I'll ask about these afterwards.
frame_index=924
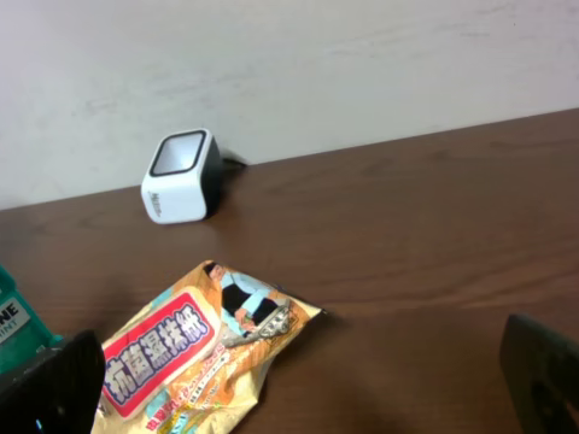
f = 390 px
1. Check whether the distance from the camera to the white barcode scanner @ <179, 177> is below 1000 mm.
yep
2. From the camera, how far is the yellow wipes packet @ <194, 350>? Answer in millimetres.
265
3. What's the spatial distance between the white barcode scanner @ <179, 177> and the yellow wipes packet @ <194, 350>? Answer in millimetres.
283
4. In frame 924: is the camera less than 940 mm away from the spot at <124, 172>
yep
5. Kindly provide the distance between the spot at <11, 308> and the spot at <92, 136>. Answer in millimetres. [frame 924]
431
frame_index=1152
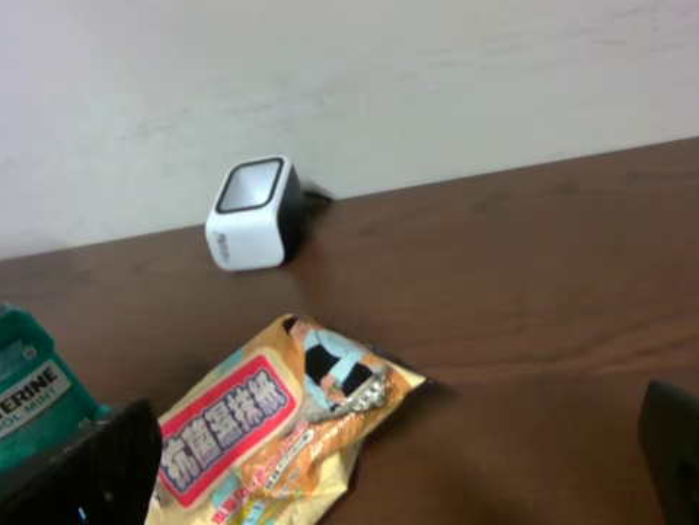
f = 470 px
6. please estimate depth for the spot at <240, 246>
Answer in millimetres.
520
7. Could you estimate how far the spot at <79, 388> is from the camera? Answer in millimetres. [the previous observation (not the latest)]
85
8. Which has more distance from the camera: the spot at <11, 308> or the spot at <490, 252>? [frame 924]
spot at <490, 252>
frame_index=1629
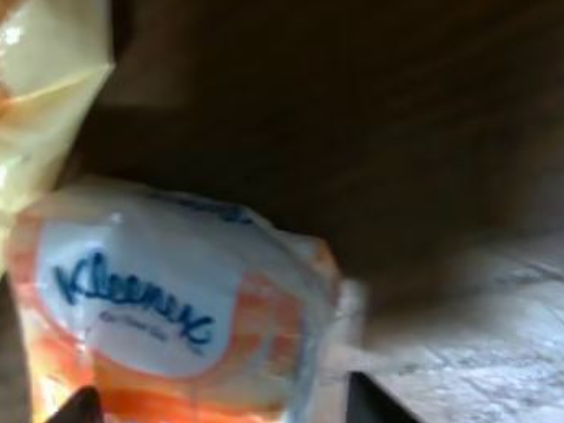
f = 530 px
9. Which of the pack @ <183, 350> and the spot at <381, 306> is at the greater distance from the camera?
spot at <381, 306>
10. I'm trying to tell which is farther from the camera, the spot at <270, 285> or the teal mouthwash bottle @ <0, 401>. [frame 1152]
spot at <270, 285>
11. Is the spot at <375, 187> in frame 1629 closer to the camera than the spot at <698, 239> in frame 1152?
yep
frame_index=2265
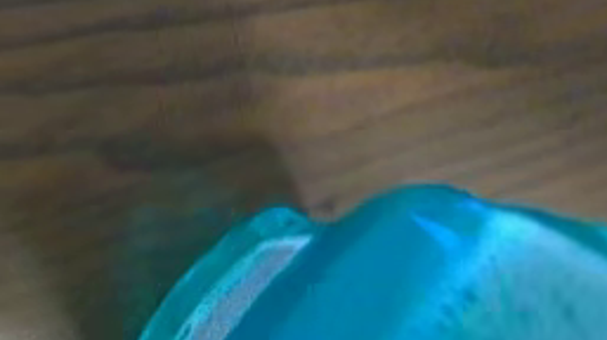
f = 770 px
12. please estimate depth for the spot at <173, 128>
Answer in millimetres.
182
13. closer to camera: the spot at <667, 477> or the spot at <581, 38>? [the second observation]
spot at <667, 477>
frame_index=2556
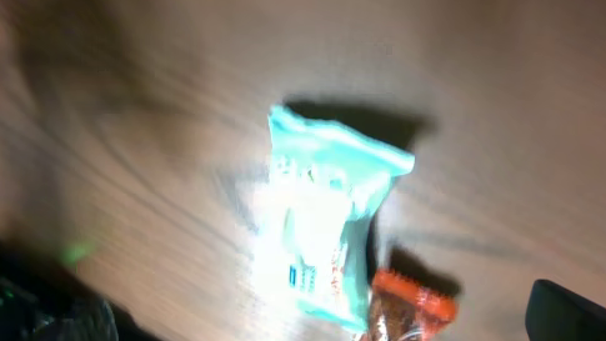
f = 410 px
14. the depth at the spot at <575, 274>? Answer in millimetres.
211
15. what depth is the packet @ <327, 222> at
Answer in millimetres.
212
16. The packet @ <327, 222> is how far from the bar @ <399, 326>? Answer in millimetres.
78
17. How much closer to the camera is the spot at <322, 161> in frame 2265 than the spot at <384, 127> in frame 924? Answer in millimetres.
383
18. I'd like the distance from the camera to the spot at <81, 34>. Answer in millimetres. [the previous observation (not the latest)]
180
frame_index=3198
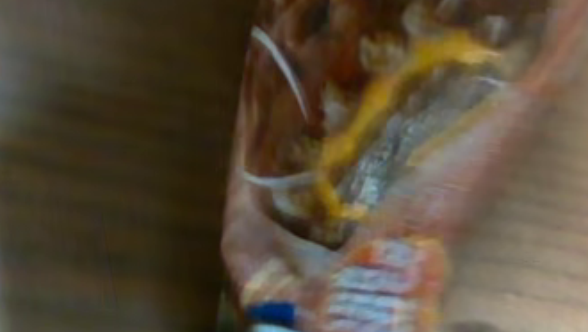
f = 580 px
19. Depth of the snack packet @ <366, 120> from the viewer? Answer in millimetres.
73
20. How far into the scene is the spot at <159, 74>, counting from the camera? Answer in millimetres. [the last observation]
81
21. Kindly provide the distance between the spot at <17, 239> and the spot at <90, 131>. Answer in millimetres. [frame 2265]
31
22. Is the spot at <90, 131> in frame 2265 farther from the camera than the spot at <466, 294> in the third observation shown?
yep
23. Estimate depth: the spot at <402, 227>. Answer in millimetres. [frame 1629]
99
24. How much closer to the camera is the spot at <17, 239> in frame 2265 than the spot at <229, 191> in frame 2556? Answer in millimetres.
98
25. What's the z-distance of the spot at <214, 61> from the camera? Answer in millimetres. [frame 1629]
95
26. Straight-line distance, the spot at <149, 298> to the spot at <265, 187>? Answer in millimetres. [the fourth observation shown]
37
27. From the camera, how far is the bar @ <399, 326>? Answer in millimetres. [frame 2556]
231
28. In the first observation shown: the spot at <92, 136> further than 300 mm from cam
yep
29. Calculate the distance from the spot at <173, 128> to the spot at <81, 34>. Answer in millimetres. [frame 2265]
33
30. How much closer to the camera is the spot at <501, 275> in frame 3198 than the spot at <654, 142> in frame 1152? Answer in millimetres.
407
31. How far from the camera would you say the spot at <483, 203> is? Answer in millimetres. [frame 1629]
94
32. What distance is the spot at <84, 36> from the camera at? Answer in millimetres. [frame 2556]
268
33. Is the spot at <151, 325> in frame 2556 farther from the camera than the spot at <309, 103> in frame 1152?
nope
